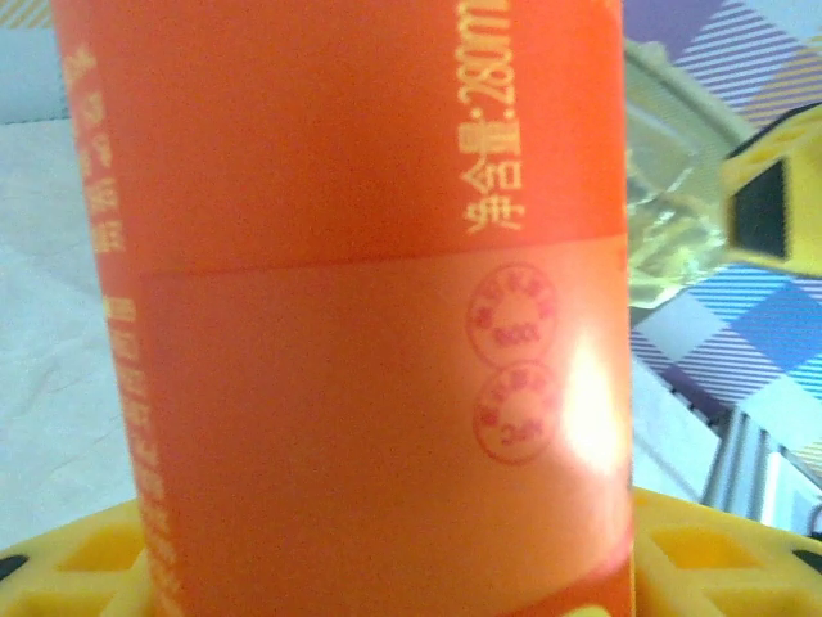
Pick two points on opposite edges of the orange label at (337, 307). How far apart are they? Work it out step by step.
Physical size ≈ 5.7 cm
Opposite edges: (107, 311), (626, 304)
Size in pixels = √((626 - 107)² + (311 - 304)²) = 519 px
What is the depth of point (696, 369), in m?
0.681
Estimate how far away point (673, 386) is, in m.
0.707
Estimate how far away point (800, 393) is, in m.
0.618
